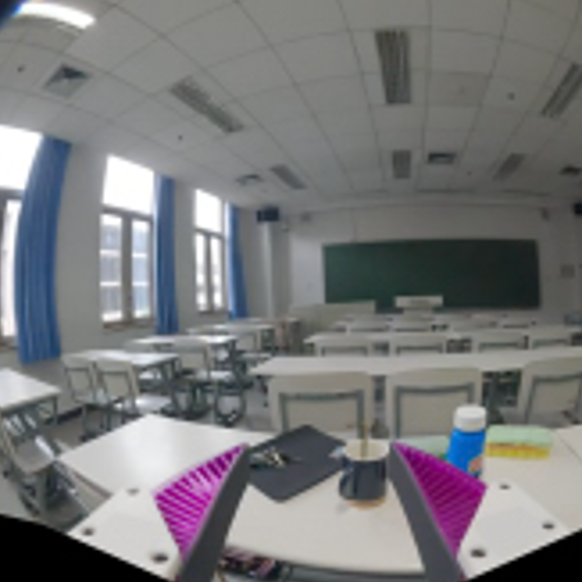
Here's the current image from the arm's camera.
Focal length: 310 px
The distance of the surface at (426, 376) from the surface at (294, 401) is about 0.58 m.
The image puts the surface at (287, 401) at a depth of 1.30 m.
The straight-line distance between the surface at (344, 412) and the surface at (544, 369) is 0.96 m.
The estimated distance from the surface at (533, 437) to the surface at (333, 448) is 0.46 m.
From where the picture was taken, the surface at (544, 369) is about 1.03 m away.
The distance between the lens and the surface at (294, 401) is 1.30 m.
